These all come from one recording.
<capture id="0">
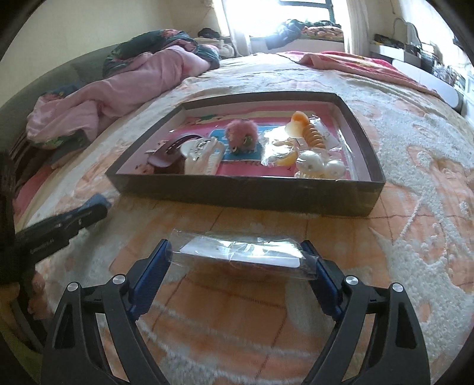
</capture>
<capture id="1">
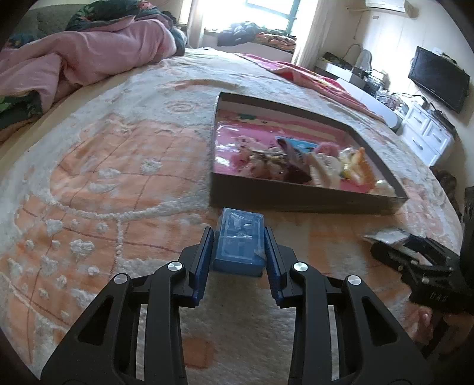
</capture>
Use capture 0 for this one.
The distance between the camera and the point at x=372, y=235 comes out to 0.108 m.
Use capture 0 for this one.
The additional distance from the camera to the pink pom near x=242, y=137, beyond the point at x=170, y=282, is 0.077 m.
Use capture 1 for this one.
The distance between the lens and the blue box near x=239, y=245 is 0.101 m.
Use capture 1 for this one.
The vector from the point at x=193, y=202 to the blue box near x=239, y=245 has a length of 0.075 m.
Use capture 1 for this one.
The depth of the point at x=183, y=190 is 0.169 m.
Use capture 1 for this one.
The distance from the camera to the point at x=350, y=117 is 0.556 m.
